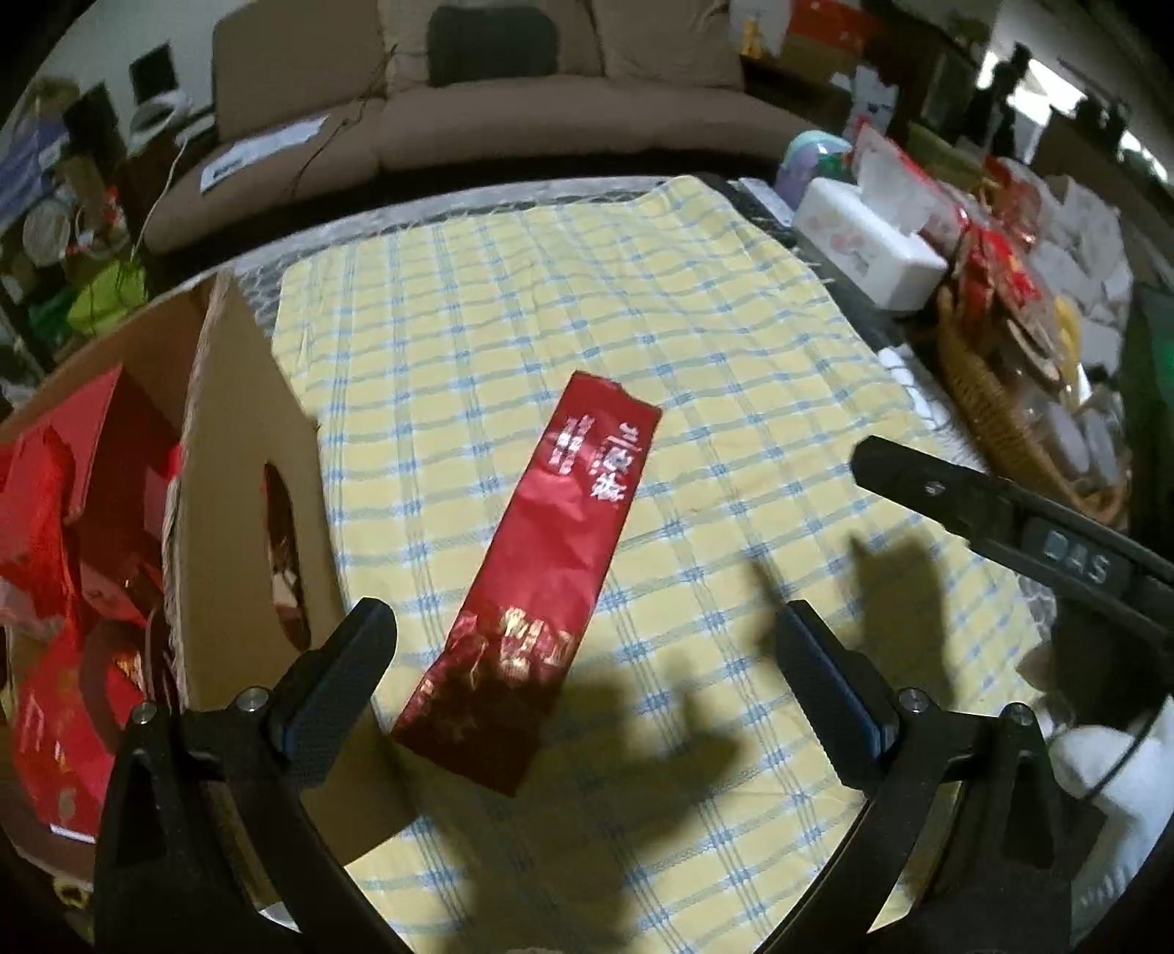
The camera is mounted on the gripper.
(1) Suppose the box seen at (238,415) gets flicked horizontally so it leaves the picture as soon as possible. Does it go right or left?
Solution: left
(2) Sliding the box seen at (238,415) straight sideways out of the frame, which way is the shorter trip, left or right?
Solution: left
